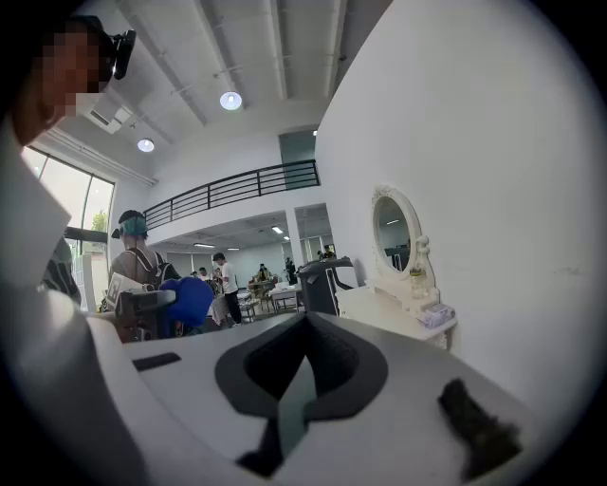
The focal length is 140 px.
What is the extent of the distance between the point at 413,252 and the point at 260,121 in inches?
193.85

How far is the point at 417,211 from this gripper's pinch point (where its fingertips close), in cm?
91.4

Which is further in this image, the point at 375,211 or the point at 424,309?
the point at 375,211

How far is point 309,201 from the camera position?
132.64 inches

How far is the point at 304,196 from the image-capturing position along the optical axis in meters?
3.382

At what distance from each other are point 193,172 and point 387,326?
5.390m

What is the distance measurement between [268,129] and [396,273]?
4.635 metres

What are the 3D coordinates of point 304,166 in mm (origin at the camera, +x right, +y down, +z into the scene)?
(13, -2002, 3562)

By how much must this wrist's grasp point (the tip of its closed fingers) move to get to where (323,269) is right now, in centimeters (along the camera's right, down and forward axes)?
(22.6, 25.4, 148.4)

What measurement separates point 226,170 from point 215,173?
0.338 metres

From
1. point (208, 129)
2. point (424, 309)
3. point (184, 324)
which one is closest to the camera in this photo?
point (184, 324)

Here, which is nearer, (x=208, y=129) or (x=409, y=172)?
(x=409, y=172)

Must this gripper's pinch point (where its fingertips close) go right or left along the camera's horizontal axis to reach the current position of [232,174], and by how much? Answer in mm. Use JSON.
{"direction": "left", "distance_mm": 1987}

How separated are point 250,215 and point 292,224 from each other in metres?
1.083

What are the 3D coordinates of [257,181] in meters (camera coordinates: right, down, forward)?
(-1.240, -1.589, 3.536)

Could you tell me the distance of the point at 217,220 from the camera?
3.475m

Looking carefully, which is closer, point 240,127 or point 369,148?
point 369,148

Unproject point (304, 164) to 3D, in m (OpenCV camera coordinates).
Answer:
(0.013, -2.062, 3.566)

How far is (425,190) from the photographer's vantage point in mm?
604

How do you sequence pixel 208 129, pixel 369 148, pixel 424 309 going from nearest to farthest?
pixel 424 309
pixel 369 148
pixel 208 129

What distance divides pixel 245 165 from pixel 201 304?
168.43 inches

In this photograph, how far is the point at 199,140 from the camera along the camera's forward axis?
3.410 meters

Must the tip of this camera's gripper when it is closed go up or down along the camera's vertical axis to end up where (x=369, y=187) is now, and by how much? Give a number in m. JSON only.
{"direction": "up", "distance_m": 0.553}

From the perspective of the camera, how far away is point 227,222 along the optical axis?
11.326 feet

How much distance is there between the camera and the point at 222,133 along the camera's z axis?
134.24 inches

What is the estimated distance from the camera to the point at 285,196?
340.5cm

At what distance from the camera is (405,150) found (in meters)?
0.659
